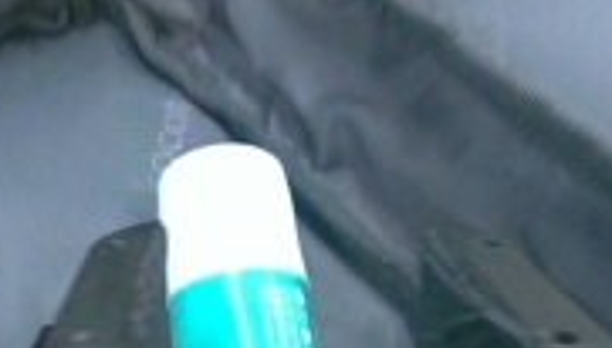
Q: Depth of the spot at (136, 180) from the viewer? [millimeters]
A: 155 mm
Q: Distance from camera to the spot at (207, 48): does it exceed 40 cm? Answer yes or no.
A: no
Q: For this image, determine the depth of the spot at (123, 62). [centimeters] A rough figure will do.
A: 18 cm
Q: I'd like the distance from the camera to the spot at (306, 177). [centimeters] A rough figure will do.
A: 16 cm
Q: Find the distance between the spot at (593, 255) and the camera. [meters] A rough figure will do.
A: 0.13 m
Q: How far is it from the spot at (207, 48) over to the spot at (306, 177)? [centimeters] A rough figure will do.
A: 4 cm
